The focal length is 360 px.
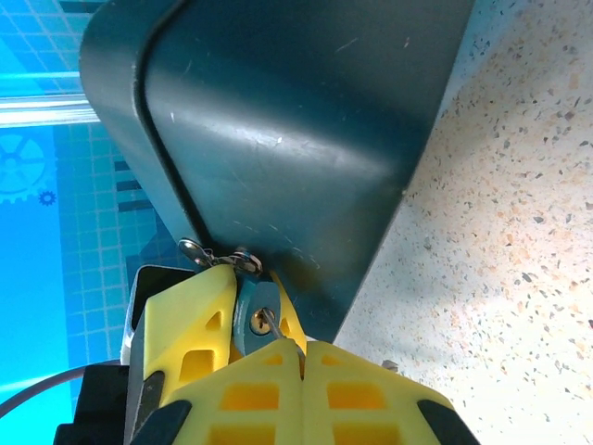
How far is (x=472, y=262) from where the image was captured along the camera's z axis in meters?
0.19

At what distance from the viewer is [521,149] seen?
0.15 meters

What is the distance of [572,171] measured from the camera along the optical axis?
130 millimetres

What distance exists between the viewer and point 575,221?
131 millimetres

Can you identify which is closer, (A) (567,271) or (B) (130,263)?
(A) (567,271)

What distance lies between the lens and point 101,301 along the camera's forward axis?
2.181 feet

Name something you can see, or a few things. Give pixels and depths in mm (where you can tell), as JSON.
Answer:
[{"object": "key", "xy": [276, 332]}, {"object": "dark blue box", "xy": [296, 139]}, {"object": "small blue padlock", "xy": [248, 310], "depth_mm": 110}]

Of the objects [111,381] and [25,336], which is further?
[25,336]

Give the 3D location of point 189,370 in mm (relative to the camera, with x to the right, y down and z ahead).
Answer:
(-34, 45, 113)

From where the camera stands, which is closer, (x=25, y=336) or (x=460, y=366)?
(x=460, y=366)

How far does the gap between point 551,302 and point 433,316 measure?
90 millimetres

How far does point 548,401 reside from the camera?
0.501ft

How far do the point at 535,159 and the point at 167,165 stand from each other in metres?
0.14

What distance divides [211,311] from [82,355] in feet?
2.19

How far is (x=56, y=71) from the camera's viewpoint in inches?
24.90

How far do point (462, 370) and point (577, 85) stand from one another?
155 mm

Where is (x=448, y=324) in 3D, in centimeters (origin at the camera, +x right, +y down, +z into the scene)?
(9.0, 5.8, 21.4)

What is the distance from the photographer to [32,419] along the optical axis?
1.979 feet
